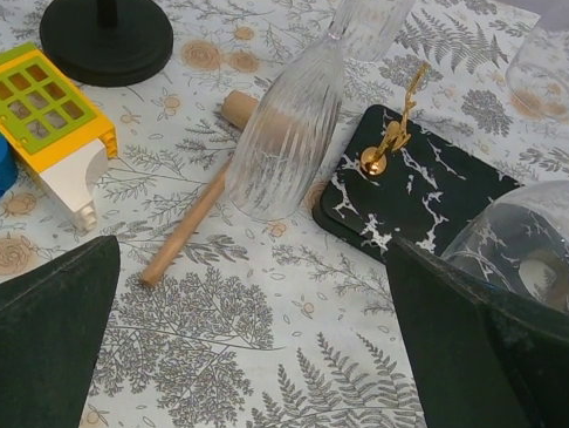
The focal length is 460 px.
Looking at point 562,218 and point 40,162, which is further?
point 40,162

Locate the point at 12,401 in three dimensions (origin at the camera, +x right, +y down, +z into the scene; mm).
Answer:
(-51, 35, 84)

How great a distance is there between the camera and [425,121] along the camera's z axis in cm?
46.1

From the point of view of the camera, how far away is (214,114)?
0.396 metres

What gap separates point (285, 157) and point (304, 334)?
137 millimetres

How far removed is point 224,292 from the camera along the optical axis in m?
0.328

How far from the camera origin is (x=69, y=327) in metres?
0.110

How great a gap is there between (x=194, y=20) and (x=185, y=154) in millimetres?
160

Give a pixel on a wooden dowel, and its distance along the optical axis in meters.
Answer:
(191, 221), 0.332 meters

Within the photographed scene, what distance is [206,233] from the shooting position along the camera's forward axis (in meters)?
0.344

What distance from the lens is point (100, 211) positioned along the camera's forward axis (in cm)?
32.9

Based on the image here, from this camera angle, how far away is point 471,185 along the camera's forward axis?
1.348ft

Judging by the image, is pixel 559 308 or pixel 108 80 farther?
pixel 108 80

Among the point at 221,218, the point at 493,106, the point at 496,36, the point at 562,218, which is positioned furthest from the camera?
the point at 496,36

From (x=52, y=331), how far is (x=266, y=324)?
0.769 ft

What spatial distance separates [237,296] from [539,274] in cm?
19.1

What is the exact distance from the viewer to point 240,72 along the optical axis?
42.6 centimetres

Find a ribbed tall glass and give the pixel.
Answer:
(289,133)

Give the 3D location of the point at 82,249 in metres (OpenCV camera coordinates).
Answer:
(-0.056, 0.010, 0.125)
